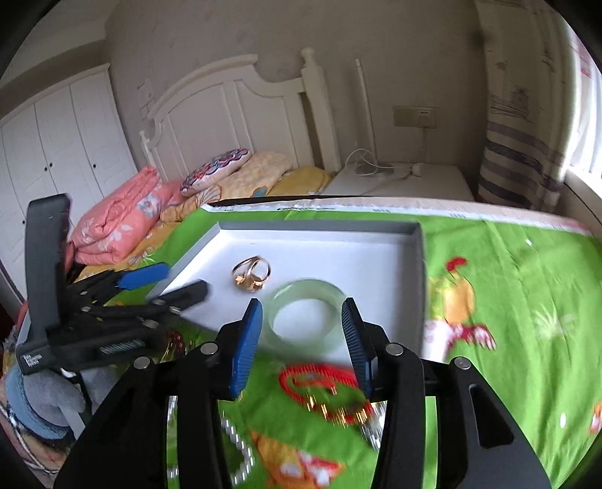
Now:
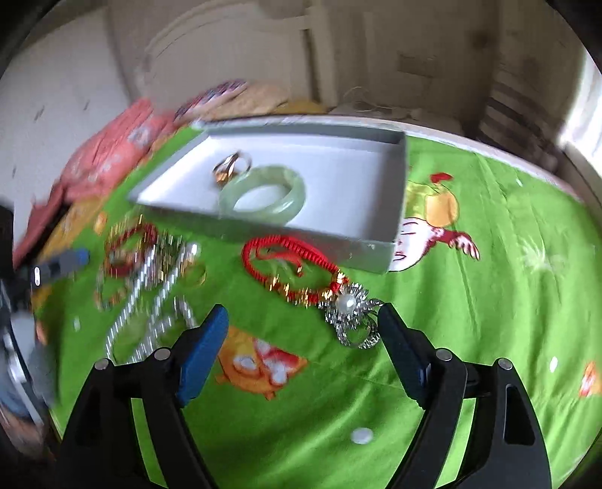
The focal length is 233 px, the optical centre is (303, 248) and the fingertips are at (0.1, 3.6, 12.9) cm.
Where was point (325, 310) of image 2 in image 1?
[360, 427]
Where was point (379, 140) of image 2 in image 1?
[394, 232]
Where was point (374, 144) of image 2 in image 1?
[390, 236]
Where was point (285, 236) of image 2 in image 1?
[320, 363]
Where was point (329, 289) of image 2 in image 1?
[362, 410]
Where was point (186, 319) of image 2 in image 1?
[234, 443]
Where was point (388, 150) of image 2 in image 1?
[404, 242]
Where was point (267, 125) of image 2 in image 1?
[281, 216]
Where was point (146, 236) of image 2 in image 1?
[174, 345]
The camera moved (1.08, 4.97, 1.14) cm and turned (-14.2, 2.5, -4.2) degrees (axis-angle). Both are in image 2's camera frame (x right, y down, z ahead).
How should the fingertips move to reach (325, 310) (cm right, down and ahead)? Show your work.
In image 1: (360, 427)
Lens distortion: too large to triangulate
Estimated depth ≈ 13.4 cm
Right of the camera = (x − centre x) × depth ÷ focal length = (325 − 303) × 13.4 ÷ 233 = 1.3 cm
Down from the camera = (y − centre y) × depth ÷ focal length = (310 − 248) × 13.4 ÷ 233 = 3.6 cm
Offset = (right, down, depth) − fingertips = (1.3, 3.6, 13.4) − (0.1, 3.6, 12.9) = (1.2, 0.0, 0.5) cm
Between the fingers? yes
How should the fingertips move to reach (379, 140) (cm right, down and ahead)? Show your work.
In image 1: (394, 232)
Lens distortion: too large to triangulate
Estimated depth ≈ 23.8 cm
Right of the camera ≈ 8.7 cm
Down from the camera ≈ -12.5 cm
Offset = (right, down, depth) − fingertips = (8.7, -12.5, 23.8) − (0.1, 3.6, 12.9) = (8.6, -16.1, 10.9) cm
Between the fingers? no
